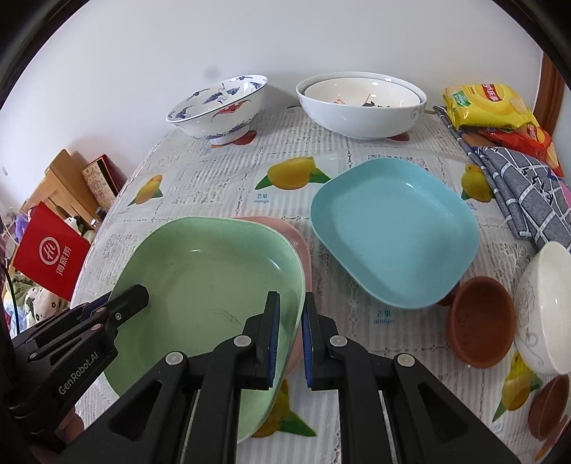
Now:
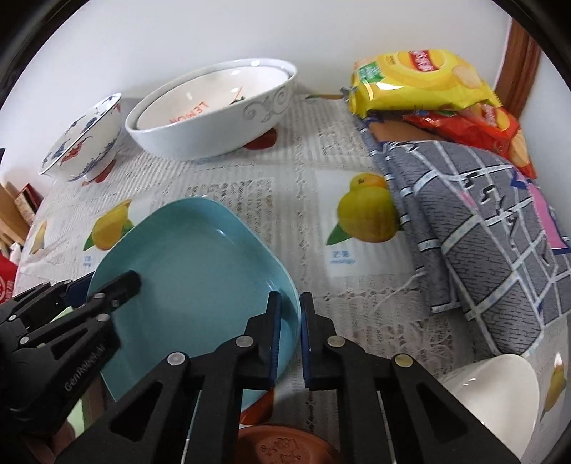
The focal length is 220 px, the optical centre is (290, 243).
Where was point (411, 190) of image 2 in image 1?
[499, 173]
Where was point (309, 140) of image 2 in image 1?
[429, 140]
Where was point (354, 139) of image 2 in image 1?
[455, 143]
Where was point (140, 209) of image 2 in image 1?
[327, 163]
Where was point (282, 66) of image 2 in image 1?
[405, 85]
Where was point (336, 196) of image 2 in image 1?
[459, 175]
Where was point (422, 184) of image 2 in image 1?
[505, 169]
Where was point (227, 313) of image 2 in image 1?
[424, 229]
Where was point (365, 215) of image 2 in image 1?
[476, 186]
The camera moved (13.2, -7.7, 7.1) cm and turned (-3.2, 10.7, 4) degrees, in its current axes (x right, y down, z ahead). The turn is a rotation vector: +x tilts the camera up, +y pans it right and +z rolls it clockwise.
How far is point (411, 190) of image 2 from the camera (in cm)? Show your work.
In image 1: (499, 173)
Lens distortion: too large to triangulate
Estimated depth ~ 13.5 cm
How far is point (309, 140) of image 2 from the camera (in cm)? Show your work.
In image 1: (429, 140)
Lens distortion: too large to triangulate
Estimated depth ~ 21.5 cm
